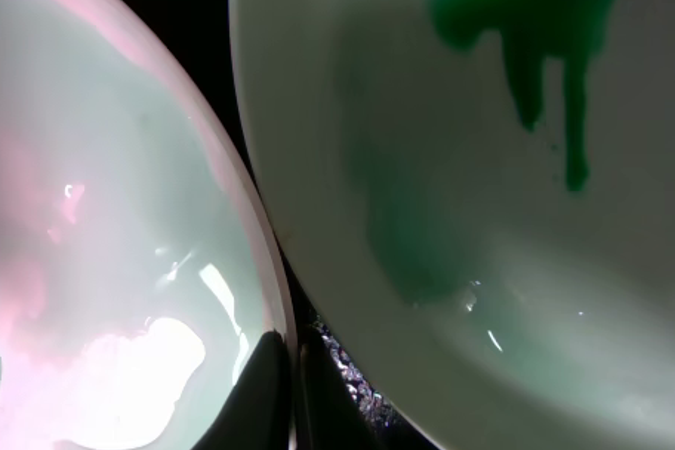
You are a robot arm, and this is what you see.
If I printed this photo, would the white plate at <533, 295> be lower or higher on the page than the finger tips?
The white plate at <533, 295> is higher in the photo.
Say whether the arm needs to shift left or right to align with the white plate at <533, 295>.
Pretty sure it's right.
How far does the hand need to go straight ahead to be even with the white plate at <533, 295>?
The white plate at <533, 295>: 0.5 cm.
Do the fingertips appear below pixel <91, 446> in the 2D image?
No.
